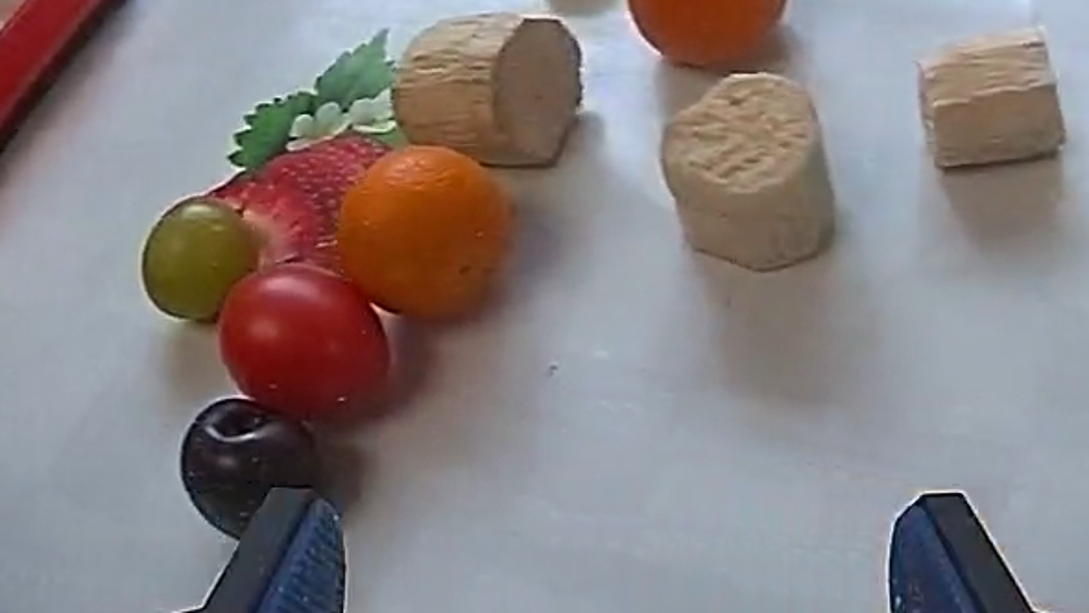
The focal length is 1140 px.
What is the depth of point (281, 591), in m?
0.099
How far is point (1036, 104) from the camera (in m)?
0.206
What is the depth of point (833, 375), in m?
0.202
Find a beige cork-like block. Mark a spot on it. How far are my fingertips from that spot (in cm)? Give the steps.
Where the fingertips would meet: at (619, 532), depth ≈ 12.9 cm
Beige cork-like block: at (748, 185), depth ≈ 19.9 cm
Ahead = object depth - fingertip depth = 19.9 - 12.9 = 7.0 cm
Right of the fingertips ≈ 2.3 cm
Down from the fingertips ≈ -4.2 cm
Straight-line distance = √(ahead² + right² + down²) = √(7.0² + 2.3² + (-4.2)²) = 8.5 cm
